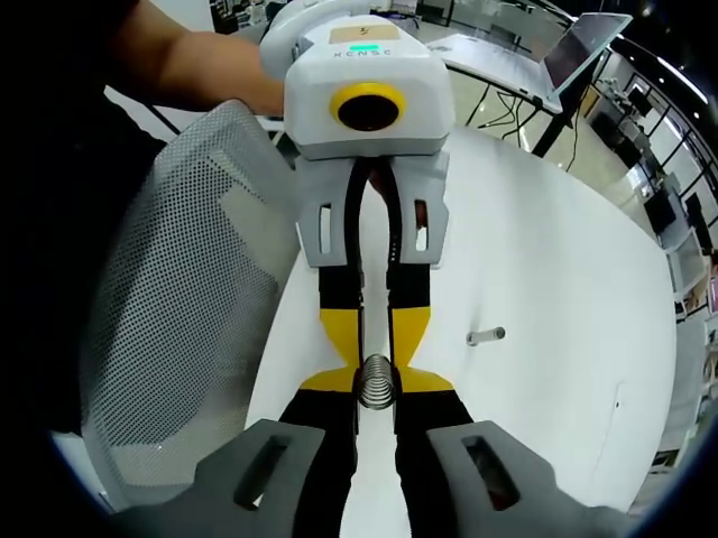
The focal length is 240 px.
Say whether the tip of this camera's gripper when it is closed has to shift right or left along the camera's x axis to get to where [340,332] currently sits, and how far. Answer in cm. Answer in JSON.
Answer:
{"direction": "left", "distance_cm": 1.9}

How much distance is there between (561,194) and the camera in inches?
13.35

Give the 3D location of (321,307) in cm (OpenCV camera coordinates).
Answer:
(-2.5, 2.2, 12.7)

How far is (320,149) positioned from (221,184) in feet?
0.47

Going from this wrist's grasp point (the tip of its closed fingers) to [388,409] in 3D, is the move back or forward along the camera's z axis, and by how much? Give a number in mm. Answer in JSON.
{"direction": "forward", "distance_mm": 80}

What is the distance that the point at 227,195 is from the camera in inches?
7.65

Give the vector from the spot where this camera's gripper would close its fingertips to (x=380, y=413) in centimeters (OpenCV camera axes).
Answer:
(0.9, 8.3, 7.8)

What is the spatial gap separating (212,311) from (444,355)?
9.62 inches

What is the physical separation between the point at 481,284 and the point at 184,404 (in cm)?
36.4

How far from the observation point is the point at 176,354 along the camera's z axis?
0.16 metres

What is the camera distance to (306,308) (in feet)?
0.80

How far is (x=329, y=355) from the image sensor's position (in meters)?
0.23

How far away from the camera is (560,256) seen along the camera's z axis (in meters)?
0.28

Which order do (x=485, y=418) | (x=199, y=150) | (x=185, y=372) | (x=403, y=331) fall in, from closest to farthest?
(x=403, y=331) → (x=199, y=150) → (x=185, y=372) → (x=485, y=418)

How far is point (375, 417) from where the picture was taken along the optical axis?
0.20 meters

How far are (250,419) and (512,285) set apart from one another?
345 mm

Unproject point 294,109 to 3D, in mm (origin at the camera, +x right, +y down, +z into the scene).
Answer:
(-29, -62, 76)

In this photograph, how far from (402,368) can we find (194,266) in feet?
0.64

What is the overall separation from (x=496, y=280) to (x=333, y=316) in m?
0.22

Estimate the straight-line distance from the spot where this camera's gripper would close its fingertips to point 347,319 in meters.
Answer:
0.04

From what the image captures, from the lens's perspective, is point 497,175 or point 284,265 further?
point 497,175

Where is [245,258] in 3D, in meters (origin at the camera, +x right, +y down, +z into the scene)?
(-0.135, -0.009, 0.237)

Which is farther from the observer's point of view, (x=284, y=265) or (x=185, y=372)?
(x=284, y=265)

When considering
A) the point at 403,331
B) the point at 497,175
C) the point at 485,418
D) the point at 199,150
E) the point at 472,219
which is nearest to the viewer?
the point at 403,331

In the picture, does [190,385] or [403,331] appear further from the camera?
[190,385]

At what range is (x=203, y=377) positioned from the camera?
191 mm

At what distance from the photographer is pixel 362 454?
0.604ft
